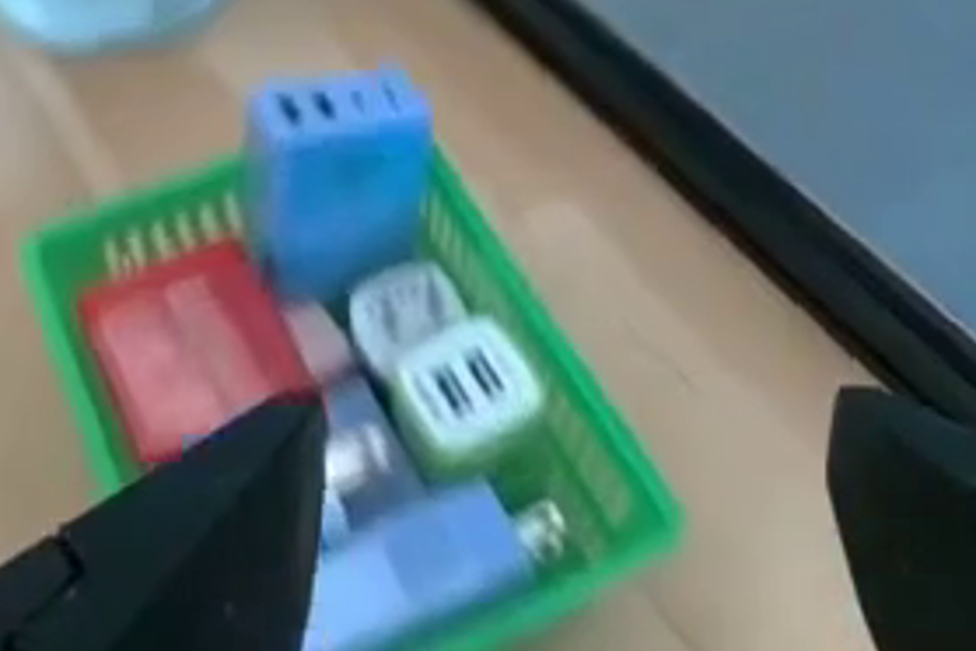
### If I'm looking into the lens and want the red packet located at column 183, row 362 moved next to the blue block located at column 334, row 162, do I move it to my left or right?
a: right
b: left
b: left

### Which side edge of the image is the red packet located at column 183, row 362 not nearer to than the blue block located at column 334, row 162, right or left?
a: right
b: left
a: right

